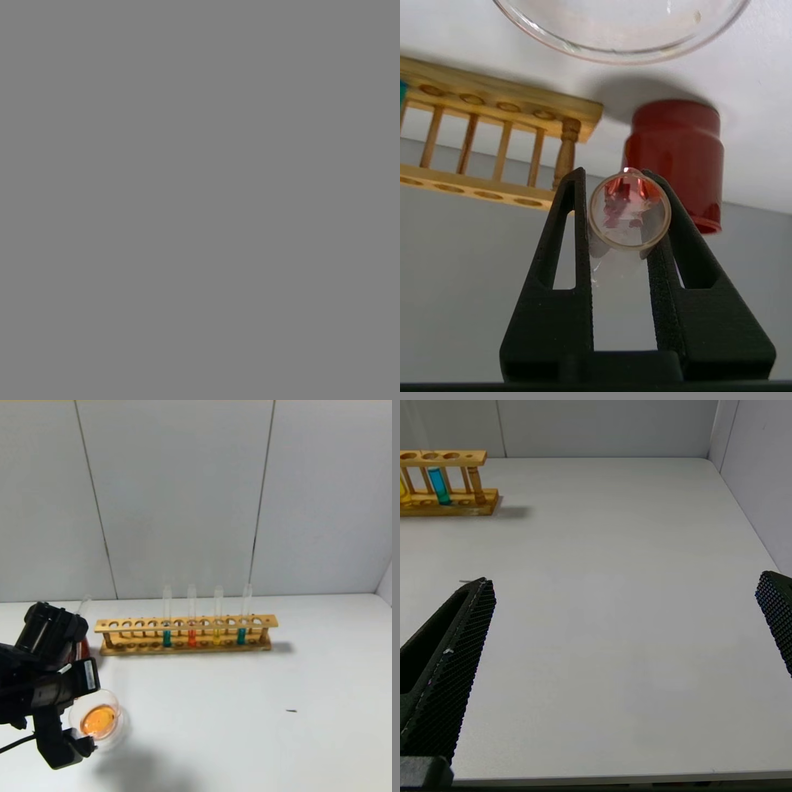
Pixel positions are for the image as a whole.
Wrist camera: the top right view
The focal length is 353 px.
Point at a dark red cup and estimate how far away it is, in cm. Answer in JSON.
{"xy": [675, 158], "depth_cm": 24.3}
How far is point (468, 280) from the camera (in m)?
0.430
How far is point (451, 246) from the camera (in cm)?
43.2
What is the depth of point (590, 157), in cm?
41.4
